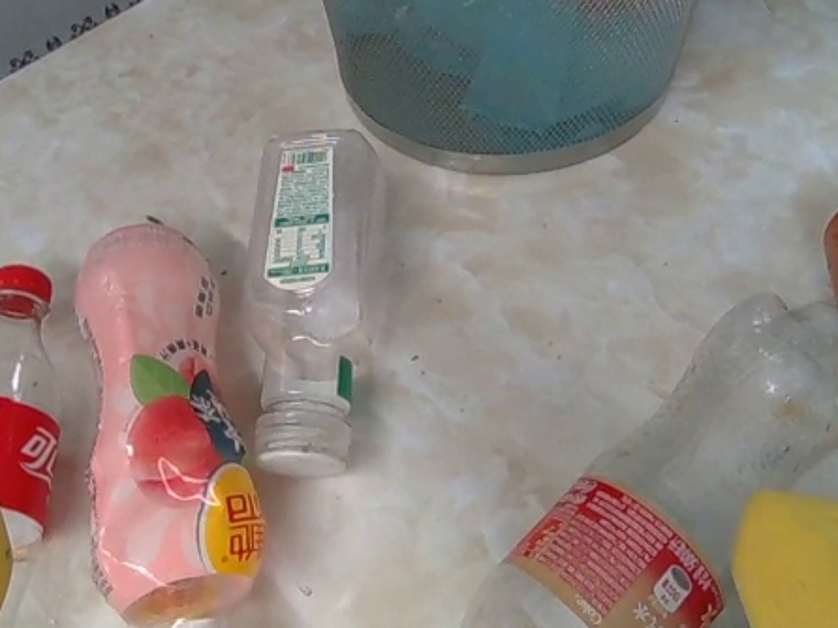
Q1. If a scanner moves across this frame right to left, which of the small bottle located at [318, 213] or the pink bottle located at [175, 514] gets scanned earlier?
A1. the small bottle

Q2. Suppose the picture is reflected across a vertical line. Would the pink bottle located at [175, 514] then sit to the left or right of the small bottle located at [318, 213]?
A2. right

